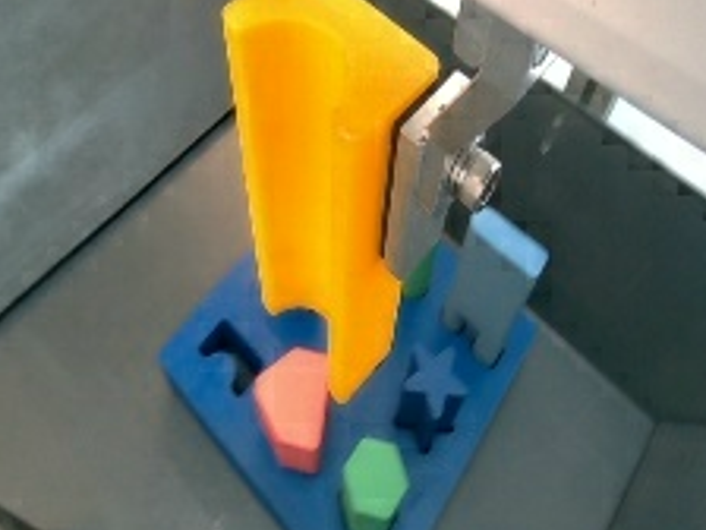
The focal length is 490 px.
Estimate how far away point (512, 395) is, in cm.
44.4
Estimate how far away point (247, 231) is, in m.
0.521
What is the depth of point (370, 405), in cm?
38.9
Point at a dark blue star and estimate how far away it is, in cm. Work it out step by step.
Location: (433, 395)
Edges: (405, 390), (460, 407)
Size in pixels = √((460 − 405)² + (407 − 390)²) = 58 px
True size ≈ 4.2 cm
Depth = focal length × true size ÷ size in pixels = 490 × 4.2 ÷ 58 = 35.5 cm
